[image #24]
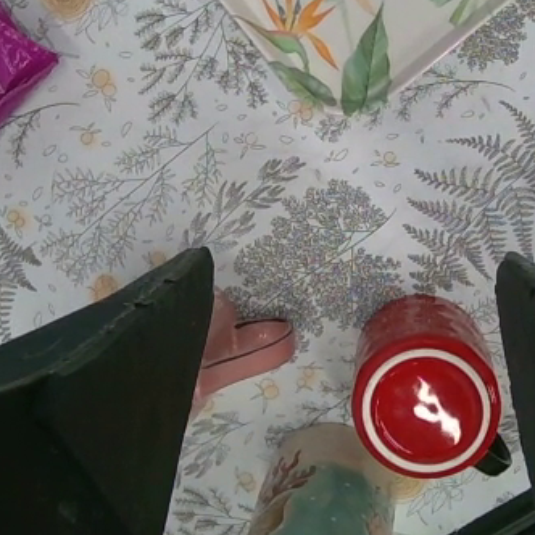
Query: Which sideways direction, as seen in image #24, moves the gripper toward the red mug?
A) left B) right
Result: B
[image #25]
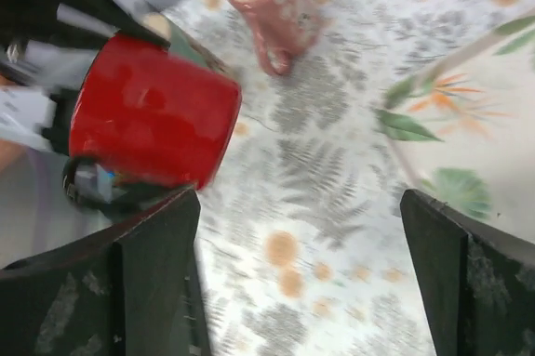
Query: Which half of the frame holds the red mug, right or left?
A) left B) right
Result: A
